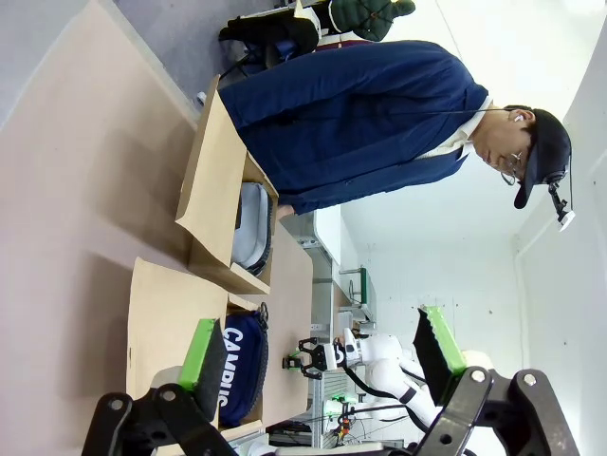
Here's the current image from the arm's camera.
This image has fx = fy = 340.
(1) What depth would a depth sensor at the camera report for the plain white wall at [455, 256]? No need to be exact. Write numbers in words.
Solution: Three hundred forty-four centimetres.
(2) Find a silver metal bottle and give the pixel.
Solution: Not in this picture.
